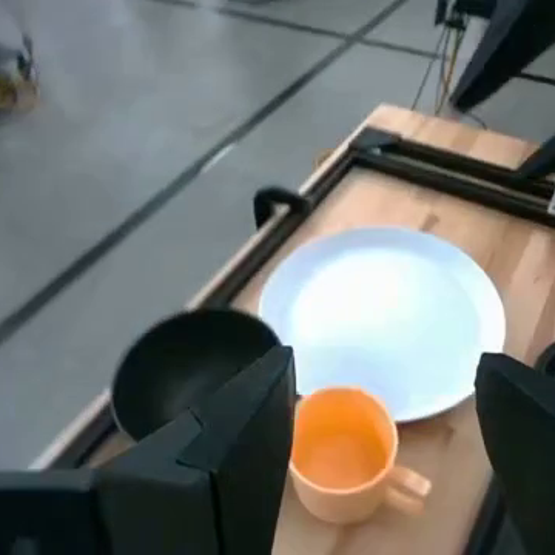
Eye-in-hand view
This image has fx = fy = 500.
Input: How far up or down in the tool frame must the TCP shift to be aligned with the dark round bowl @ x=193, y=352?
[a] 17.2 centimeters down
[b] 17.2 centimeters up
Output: a
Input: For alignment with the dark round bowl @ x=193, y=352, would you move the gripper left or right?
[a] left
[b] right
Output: a
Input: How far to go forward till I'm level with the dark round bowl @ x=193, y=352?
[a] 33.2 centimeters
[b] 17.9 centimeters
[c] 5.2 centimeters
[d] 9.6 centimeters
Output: a
